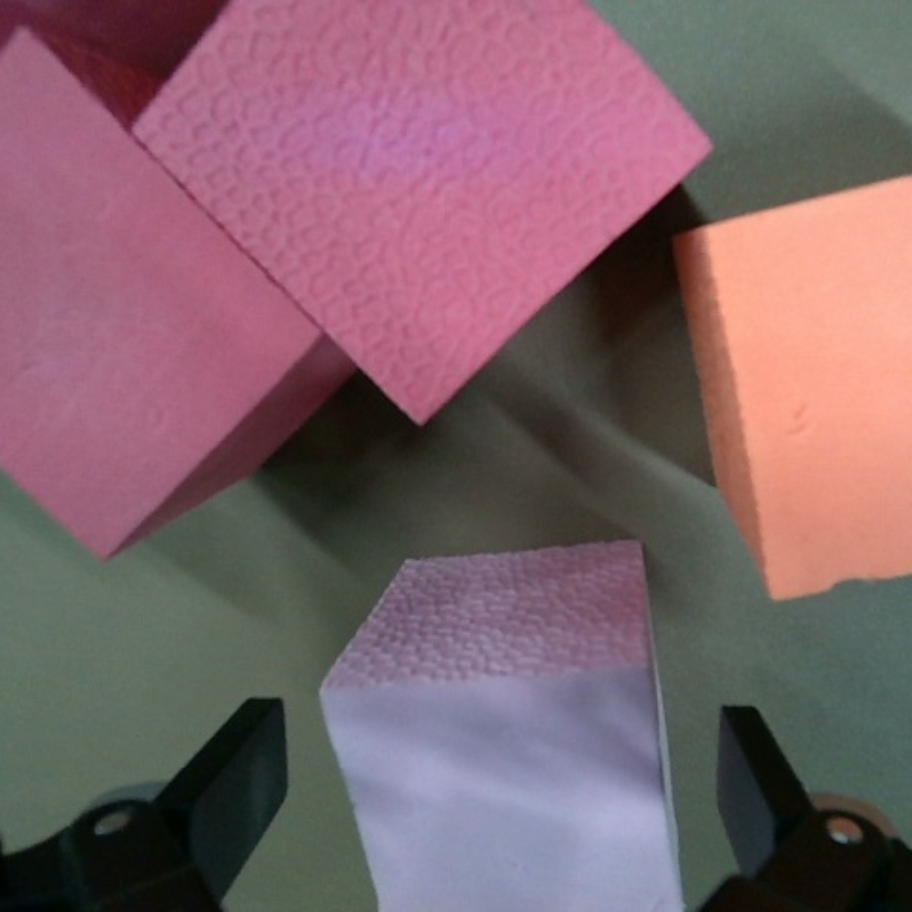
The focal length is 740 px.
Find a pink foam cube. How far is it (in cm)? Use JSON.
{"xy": [494, 713], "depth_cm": 12.6}
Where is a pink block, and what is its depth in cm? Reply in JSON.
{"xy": [422, 166], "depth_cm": 10.4}
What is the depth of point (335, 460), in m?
0.181
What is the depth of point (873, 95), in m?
0.149
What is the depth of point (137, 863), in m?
0.093
